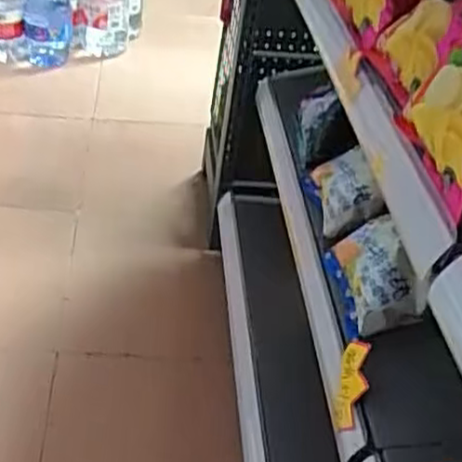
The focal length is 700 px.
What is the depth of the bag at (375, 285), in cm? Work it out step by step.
Edges: (356, 229), (388, 329)
Real size ≈ 12.3 cm
Apparent size = √((388 − 356)² + (329 − 229)²) = 105 px
Depth = focal length × real size ÷ apparent size = 700 × 12.3 ÷ 105 = 82.0 cm
